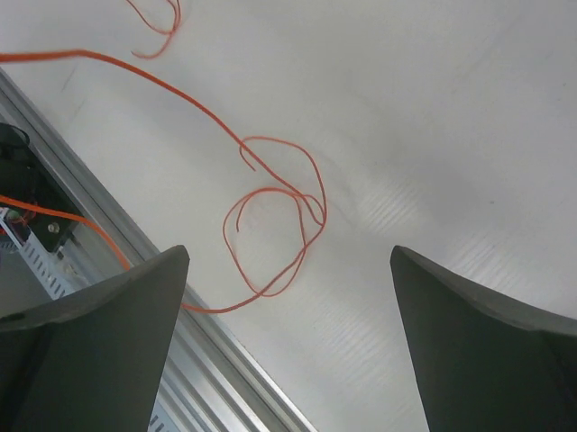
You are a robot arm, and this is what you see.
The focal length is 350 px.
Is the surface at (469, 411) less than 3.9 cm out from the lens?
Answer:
no
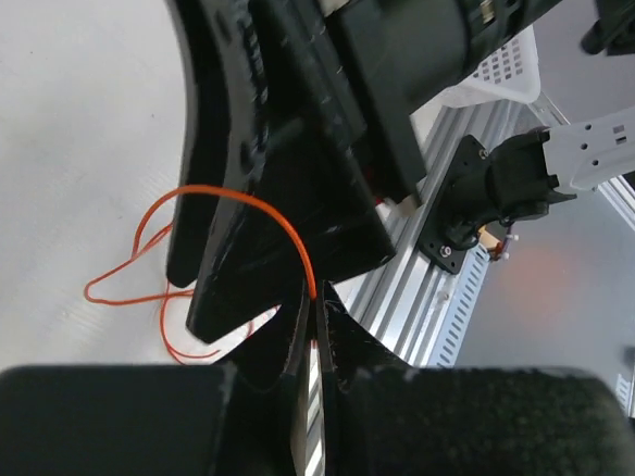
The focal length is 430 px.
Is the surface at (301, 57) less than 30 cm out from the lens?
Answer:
yes
